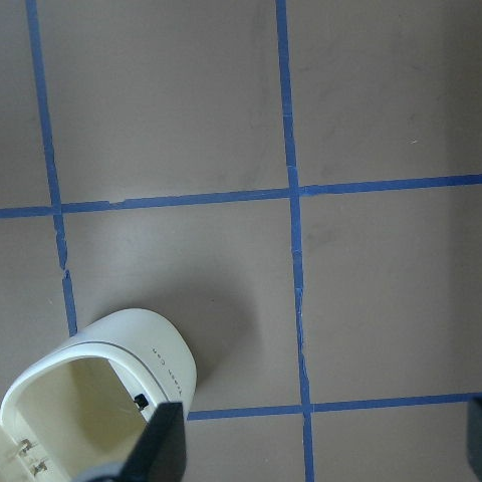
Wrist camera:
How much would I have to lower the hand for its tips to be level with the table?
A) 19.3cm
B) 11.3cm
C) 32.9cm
C
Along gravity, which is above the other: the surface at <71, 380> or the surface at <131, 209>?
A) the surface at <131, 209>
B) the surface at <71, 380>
B
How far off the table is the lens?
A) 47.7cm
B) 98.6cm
A
